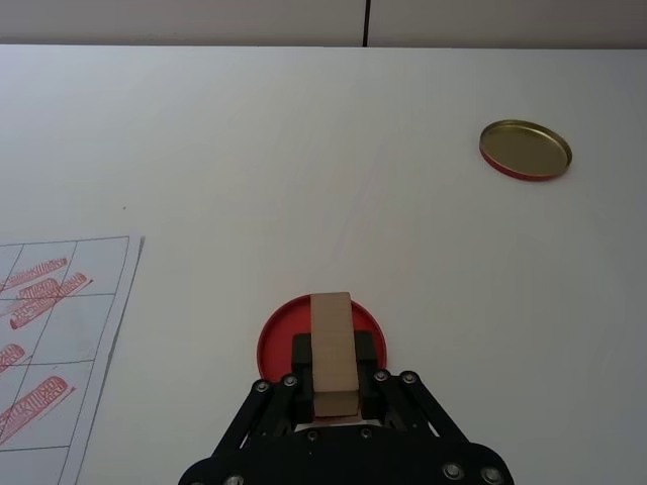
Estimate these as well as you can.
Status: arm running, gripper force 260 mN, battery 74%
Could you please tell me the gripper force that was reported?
The reported gripper force is 260 mN.
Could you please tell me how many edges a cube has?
Twelve edges
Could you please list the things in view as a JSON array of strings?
["black gripper", "wooden block", "red round object", "metal lid", "paper with a grid and red markings", "white table"]
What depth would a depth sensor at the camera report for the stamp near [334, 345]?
0.165 meters
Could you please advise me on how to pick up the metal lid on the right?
Grip it gently by its rim.
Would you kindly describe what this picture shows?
A black gripper is at a wooden block over a red round object on a white table, with a gold-coloured lid to the right and a sheet of paper with red markings to the left.
